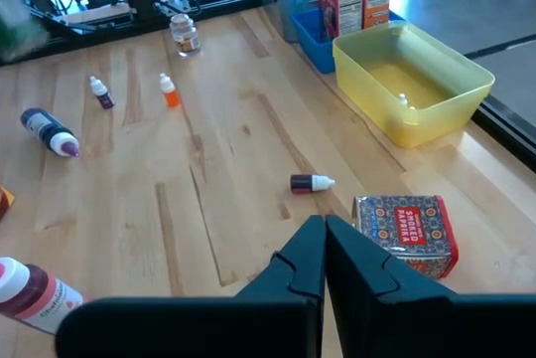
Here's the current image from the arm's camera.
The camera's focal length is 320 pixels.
Does the glossy plastic yellow tray near (x=398, y=66) appear somewhere other than left of the photo's centre? Answer: yes
Which side, left or right, should the arm veer to avoid clipping the glossy plastic yellow tray near (x=398, y=66)? Answer: left
